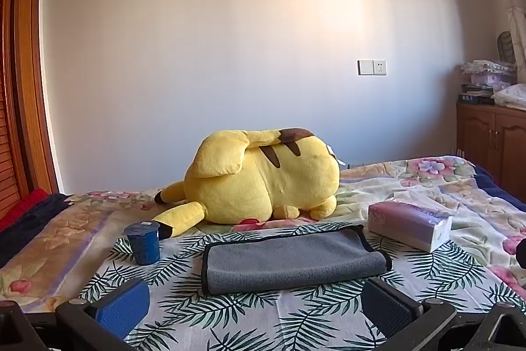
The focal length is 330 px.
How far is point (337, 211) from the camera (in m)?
0.81
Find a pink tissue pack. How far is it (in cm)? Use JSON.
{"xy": [423, 228], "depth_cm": 52.5}
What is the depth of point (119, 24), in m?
1.49
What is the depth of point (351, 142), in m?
1.77
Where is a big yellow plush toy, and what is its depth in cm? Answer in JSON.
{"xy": [275, 174], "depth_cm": 76.9}
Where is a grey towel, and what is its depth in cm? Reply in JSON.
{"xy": [277, 262], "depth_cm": 53.0}
